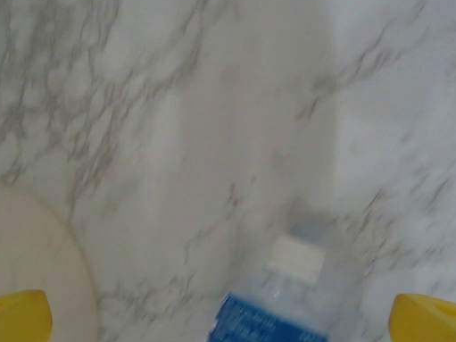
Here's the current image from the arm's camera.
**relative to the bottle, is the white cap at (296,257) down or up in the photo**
Up

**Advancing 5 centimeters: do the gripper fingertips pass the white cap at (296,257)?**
Nope

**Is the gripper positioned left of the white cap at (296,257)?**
Yep

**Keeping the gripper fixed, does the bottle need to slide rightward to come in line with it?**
Nope

